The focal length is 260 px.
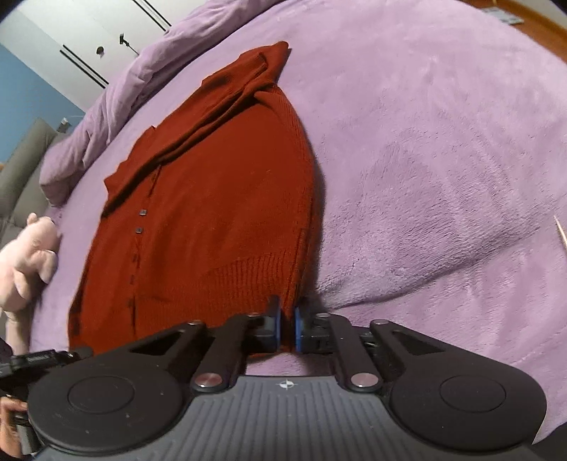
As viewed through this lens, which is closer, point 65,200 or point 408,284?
point 408,284

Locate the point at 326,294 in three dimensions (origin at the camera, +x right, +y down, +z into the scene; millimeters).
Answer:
(22, 28, 134)

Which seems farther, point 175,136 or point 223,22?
point 223,22

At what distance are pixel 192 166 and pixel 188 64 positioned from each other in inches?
29.96

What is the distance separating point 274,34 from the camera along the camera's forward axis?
15.32 inches

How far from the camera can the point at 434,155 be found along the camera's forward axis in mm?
116

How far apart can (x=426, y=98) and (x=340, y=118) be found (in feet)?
0.214

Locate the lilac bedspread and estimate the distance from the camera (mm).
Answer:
(443, 160), 113 mm

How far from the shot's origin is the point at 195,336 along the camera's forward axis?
0.253 ft

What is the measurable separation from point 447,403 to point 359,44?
12.15 inches

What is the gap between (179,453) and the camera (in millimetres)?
32

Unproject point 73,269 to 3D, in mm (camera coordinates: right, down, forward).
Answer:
(-465, 65, 437)

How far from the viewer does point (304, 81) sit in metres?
0.234

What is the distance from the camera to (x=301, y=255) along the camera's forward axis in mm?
137

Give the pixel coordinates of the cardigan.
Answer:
[213,199]

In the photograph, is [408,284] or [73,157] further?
[73,157]

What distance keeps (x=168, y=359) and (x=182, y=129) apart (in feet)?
1.269

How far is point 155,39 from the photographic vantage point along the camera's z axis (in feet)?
4.868

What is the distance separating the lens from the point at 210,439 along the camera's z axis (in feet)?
0.120
